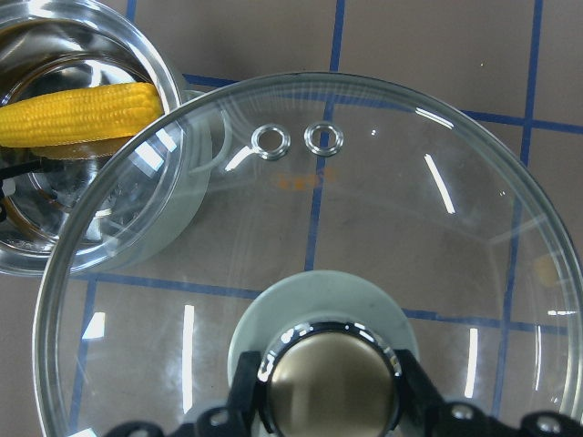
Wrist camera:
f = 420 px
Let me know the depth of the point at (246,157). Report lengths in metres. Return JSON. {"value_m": 0.218}
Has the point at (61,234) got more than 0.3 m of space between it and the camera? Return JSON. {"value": false}
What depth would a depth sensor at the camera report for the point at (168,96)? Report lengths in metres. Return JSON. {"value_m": 0.353}
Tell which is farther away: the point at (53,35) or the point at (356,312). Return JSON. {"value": "point at (53,35)"}
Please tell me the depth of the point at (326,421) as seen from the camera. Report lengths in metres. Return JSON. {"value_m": 0.129}
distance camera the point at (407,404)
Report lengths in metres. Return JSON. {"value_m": 0.135}
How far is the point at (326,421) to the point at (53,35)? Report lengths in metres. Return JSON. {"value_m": 0.410}
